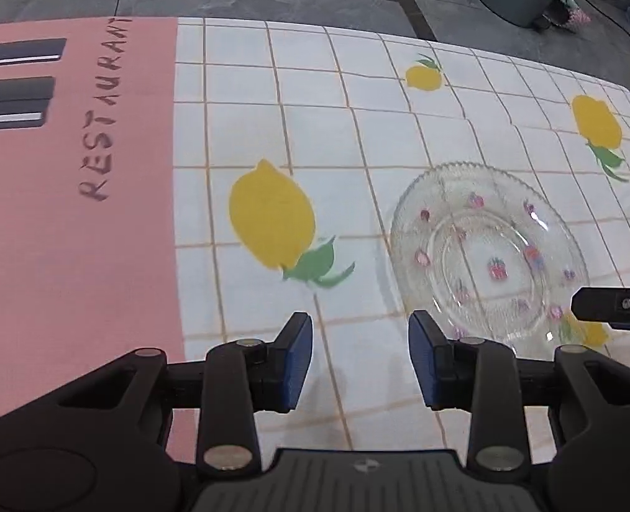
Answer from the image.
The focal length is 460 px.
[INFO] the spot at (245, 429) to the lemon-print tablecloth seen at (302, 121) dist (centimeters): 25.2
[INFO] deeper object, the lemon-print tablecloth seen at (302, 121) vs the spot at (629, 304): lemon-print tablecloth seen at (302, 121)
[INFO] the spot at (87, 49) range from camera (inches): 10.8
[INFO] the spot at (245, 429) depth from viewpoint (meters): 0.072
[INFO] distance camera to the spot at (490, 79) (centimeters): 38.0
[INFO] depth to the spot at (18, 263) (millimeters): 208
